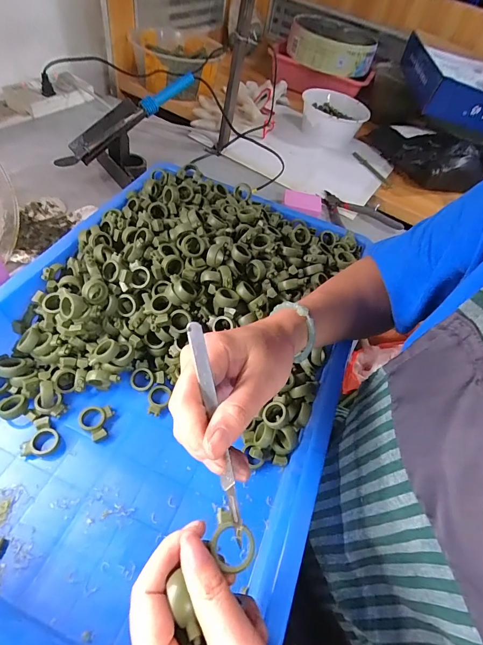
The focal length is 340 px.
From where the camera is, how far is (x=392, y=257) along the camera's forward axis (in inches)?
12.91

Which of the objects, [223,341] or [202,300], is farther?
[202,300]

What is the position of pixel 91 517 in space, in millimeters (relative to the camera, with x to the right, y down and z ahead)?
(-138, 179, 308)

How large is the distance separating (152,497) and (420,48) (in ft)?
3.949

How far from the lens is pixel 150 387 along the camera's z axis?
0.383 metres

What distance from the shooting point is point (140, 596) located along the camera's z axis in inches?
7.15

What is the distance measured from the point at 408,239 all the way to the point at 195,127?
651mm

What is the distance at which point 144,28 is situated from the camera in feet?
3.012

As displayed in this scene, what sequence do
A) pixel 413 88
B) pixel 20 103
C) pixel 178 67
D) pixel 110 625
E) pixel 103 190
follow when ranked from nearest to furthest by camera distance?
pixel 110 625 < pixel 103 190 < pixel 20 103 < pixel 178 67 < pixel 413 88

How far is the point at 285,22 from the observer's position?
144.4 centimetres

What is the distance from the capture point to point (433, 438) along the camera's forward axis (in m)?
0.205

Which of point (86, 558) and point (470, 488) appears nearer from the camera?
point (470, 488)

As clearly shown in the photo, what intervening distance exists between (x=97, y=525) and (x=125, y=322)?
0.667 feet

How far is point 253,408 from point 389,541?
0.498 feet

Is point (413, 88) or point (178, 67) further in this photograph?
point (413, 88)

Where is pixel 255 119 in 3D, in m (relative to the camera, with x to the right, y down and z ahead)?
(0.034, -0.509, 0.843)

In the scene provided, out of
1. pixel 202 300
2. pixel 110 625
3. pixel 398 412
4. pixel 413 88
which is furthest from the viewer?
pixel 413 88

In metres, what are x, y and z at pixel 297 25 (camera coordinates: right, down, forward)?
(0.163, -0.859, 0.970)

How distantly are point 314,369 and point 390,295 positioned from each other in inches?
4.46

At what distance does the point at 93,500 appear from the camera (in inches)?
12.48

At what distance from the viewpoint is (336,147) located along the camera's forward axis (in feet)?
2.773

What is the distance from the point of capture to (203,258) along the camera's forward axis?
403 millimetres

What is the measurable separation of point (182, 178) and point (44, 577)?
0.501 metres
